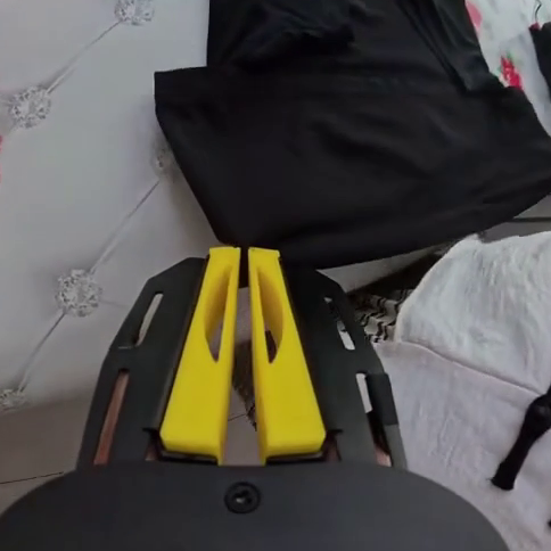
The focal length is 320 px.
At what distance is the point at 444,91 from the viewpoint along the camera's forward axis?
1.136ft

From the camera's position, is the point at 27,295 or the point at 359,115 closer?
the point at 27,295

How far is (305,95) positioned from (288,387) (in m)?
0.274

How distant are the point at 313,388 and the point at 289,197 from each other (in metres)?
0.215

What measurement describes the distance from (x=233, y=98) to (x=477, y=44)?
0.446m

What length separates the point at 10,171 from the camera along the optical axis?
0.593ft

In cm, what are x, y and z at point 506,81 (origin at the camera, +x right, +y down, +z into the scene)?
(43.3, -34.0, 43.2)

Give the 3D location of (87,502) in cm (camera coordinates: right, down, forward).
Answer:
(-3.3, 4.2, 4.3)

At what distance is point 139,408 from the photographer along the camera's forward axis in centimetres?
6.5

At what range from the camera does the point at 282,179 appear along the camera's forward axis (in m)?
0.264

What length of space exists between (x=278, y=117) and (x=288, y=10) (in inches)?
4.50

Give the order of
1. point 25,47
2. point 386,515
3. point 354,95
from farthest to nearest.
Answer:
point 354,95
point 25,47
point 386,515

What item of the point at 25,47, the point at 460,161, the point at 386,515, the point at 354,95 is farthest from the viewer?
the point at 460,161

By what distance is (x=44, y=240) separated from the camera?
197 millimetres

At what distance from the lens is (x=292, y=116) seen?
0.264 m

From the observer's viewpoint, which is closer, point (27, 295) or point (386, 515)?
point (386, 515)

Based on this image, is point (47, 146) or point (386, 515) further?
point (47, 146)

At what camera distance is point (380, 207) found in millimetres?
307

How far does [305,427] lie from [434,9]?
0.526 m

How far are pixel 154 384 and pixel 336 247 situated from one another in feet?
0.792

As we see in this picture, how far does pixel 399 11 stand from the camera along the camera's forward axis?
31.4cm

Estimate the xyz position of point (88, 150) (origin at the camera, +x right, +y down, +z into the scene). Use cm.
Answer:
(-14.1, -9.3, 20.4)

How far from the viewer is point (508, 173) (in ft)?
1.309
